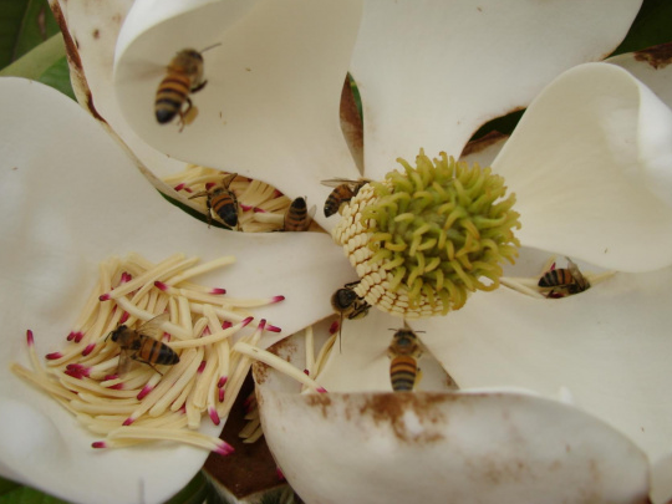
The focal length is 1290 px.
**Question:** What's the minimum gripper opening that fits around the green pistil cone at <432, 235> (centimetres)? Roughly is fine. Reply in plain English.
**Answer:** 3 cm or so.

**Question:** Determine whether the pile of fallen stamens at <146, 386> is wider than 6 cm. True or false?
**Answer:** false

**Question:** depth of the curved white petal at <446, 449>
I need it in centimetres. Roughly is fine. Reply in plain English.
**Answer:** 20 cm, roughly.

